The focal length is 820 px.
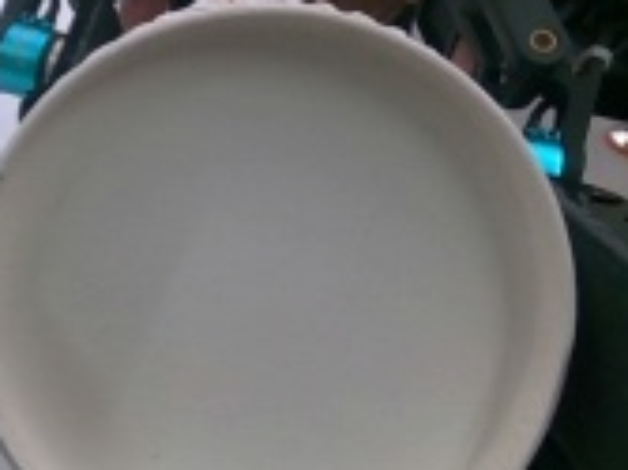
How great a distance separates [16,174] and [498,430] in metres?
0.05

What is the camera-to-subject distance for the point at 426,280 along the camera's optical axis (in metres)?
0.09

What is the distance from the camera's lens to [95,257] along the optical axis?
0.262 feet

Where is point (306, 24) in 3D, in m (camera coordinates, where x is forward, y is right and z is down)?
(0.080, -0.001, -0.021)

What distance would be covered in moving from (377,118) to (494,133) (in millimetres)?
12

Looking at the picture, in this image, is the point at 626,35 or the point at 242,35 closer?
the point at 242,35

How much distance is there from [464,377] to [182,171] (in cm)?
3.5

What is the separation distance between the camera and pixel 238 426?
8.3 centimetres

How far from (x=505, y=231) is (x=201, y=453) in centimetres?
3.8

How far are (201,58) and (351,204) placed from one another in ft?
0.07

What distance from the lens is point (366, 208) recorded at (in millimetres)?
85

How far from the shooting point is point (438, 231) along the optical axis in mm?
85

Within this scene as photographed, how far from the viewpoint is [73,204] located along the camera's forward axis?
7.9 cm

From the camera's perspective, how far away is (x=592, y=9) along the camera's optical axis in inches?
6.58

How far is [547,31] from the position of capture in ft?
0.52

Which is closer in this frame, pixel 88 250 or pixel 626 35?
pixel 88 250

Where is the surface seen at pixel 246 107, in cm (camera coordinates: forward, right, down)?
(8.3, -0.7, -1.3)

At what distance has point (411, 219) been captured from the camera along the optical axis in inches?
3.35

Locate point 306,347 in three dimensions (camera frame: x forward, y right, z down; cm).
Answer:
(8.3, -0.1, 1.1)

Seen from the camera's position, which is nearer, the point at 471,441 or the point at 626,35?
the point at 471,441

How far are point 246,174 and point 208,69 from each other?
0.037 ft
